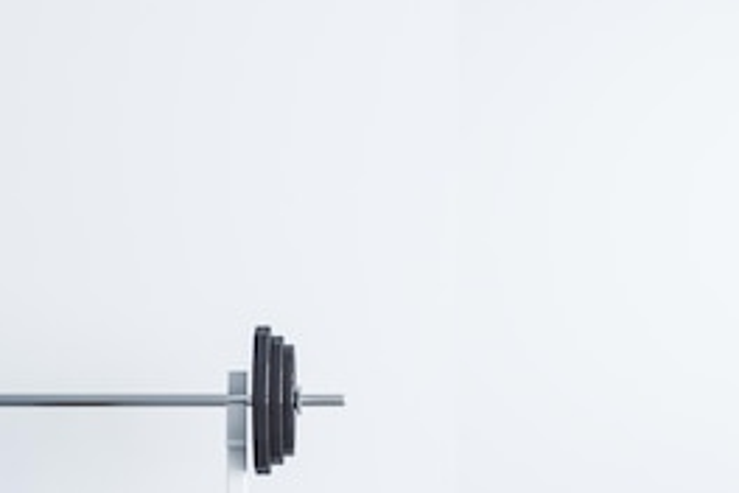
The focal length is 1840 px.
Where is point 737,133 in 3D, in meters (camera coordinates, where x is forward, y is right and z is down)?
(8.43, 1.68, -0.51)

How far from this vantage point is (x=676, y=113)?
843cm

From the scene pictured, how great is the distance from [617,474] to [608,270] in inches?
36.5

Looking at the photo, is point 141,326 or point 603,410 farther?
point 603,410

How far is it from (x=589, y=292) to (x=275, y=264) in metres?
3.69

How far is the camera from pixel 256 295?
489 cm

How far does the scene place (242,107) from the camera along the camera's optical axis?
16.2ft

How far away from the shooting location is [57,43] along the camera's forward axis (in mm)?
4941

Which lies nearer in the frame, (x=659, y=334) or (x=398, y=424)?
(x=398, y=424)

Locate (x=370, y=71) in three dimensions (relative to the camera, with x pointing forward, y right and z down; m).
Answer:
(4.93, 0.00, -0.46)

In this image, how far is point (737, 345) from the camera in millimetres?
8326

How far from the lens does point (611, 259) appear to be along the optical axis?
8.38 meters

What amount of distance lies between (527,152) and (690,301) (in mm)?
998

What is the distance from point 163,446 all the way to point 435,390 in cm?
74

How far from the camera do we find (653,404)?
829 centimetres

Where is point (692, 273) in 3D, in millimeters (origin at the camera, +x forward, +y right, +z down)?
(8367, 1467, 122)

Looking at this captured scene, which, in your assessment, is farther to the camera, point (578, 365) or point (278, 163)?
point (578, 365)

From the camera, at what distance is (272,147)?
492cm

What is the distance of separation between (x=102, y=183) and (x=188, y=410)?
2.13 ft

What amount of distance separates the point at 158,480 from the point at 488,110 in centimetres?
396

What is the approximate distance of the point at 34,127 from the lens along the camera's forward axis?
4923 mm
